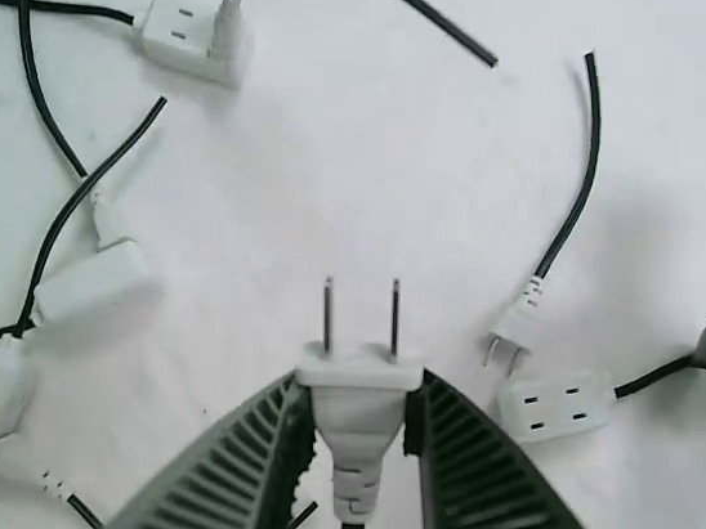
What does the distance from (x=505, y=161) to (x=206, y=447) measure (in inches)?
9.89

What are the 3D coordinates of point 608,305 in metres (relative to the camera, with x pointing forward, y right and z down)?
(0.298, 0.132, 0.021)

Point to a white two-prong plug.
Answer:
(358, 361)

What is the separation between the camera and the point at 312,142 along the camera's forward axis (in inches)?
12.37

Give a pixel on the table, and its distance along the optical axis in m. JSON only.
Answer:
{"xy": [340, 166], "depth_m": 0.312}

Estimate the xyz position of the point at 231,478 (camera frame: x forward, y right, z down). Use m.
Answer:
(0.094, -0.020, 0.035)

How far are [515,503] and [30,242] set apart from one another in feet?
0.948

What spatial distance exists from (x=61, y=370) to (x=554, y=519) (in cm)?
26.7

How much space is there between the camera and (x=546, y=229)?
0.305 metres

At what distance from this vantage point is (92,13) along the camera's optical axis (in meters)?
0.325

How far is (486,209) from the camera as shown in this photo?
1.005 ft

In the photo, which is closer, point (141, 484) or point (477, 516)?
point (477, 516)

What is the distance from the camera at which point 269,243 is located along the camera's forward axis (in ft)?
0.991

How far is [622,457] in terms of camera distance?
0.286 metres

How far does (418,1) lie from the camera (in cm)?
32.9

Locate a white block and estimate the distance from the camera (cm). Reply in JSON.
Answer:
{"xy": [83, 283], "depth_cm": 27.7}

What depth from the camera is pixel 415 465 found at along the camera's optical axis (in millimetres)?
283

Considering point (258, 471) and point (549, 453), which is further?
point (549, 453)
